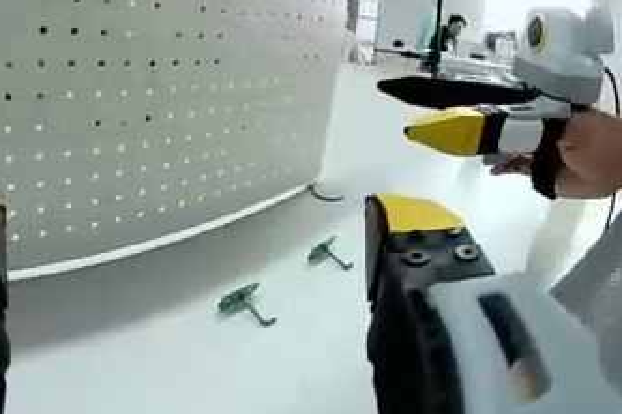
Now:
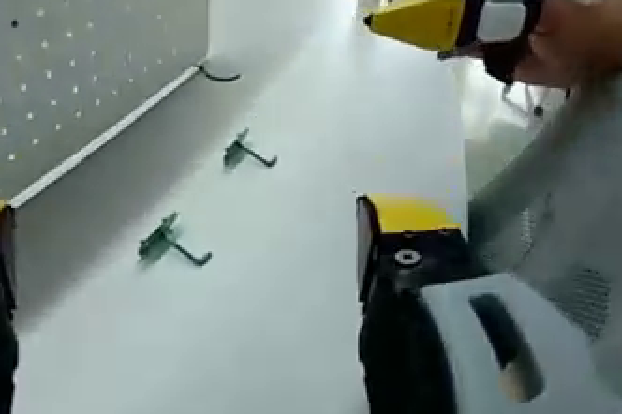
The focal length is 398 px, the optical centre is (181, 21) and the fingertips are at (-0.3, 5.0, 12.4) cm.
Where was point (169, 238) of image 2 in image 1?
[247, 301]
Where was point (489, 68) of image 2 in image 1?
[535, 185]
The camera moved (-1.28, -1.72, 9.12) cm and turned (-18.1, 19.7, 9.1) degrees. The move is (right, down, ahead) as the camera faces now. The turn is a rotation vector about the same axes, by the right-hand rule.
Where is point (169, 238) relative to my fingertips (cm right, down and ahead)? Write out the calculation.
In image 1: (247, 301)
Lens distortion: too large to triangulate
Depth by eye ≈ 26.5 cm
Right of the camera ≈ -0.9 cm
Down from the camera ≈ 16.2 cm
From the fingertips = (right, down, depth) - fingertips = (-0.9, 16.2, 26.5) - (-0.3, 5.0, 12.4) = (-0.6, 11.2, 14.1) cm
Between the fingers? no
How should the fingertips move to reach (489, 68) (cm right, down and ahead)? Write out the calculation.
In image 1: (535, 185)
Lens distortion: too large to triangulate
Depth by eye ≈ 23.9 cm
Right of the camera ≈ 24.0 cm
Down from the camera ≈ 3.6 cm
From the fingertips = (right, down, depth) - fingertips = (24.0, 3.6, 23.9) - (-0.3, 5.0, 12.4) = (24.3, -1.4, 11.5) cm
Between the fingers? no
